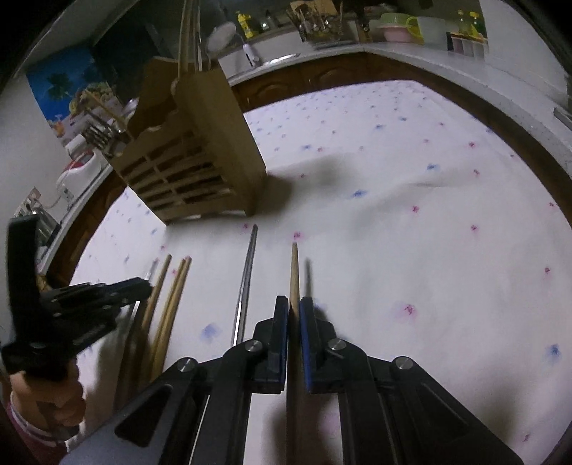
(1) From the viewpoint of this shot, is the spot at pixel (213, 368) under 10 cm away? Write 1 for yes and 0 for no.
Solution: 1
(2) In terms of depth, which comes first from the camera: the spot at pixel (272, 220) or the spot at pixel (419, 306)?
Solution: spot at pixel (419, 306)
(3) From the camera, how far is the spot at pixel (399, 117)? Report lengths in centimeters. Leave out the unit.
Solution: 23.3
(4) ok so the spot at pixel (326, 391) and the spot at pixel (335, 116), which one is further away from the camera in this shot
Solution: spot at pixel (335, 116)
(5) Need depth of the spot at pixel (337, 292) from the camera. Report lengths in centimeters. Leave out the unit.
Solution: 13.1
